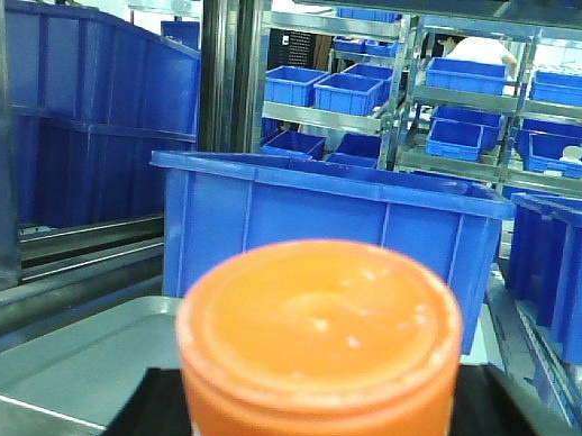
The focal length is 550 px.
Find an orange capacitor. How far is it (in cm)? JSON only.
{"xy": [319, 338], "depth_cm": 8.1}
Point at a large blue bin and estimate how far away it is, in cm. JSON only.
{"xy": [325, 215], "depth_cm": 54.9}
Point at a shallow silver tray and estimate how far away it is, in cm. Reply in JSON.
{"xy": [79, 360], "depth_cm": 44.8}
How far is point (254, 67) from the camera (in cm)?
101.0
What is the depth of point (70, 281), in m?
0.58
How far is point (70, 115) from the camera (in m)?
0.84
